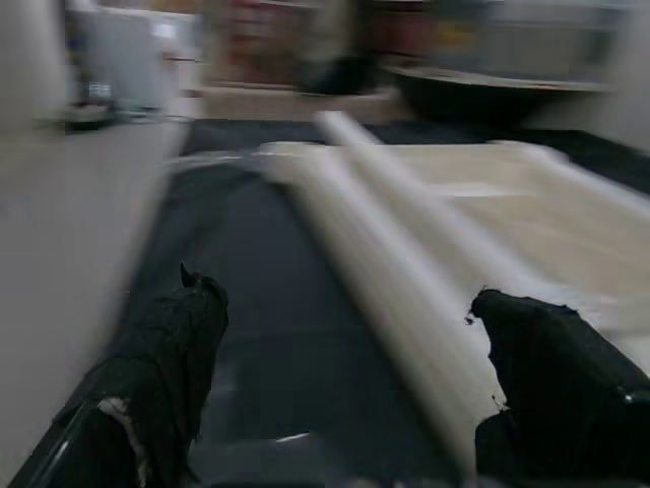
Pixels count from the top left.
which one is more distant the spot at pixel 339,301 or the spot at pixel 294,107 the spot at pixel 294,107
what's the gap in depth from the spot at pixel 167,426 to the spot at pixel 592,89 roughly 745 mm
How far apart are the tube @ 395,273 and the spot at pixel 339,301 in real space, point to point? roughly 46 mm
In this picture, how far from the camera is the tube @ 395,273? roughly 285 mm
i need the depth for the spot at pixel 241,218 roughly 404 mm
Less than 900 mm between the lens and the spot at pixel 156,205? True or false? true
